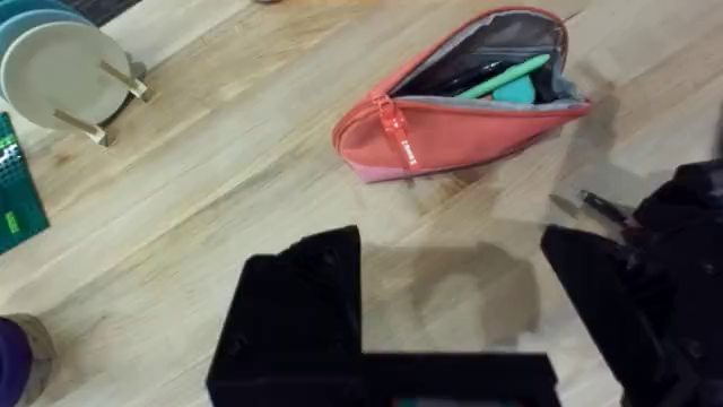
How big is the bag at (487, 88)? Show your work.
Physical span ≈ 22.8 cm
Endpoints: (347, 162), (566, 47)
Apparent span = √((566 − 347)² + (162 − 47)²) = 247 px
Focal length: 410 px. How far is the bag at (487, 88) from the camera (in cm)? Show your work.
Depth = focal length × physical span ÷ apparent span = 410 × 22.8 ÷ 247 = 37.8 cm
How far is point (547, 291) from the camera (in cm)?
39.2
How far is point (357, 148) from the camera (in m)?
0.39
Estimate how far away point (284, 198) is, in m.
0.44
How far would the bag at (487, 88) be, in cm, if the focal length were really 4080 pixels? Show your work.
Depth = focal length × physical span ÷ apparent span = 4080 × 22.8 ÷ 247 = 376.6 cm
